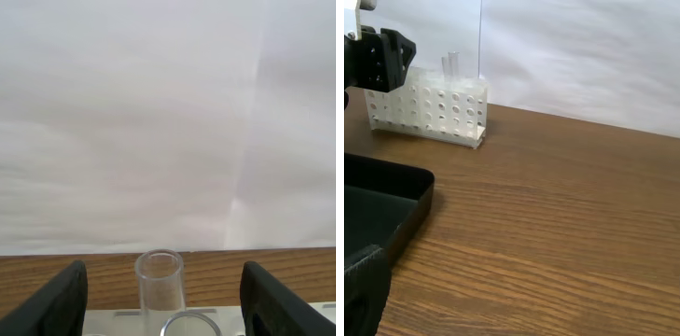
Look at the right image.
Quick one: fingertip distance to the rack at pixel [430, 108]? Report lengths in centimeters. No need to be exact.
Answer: 42 centimetres.
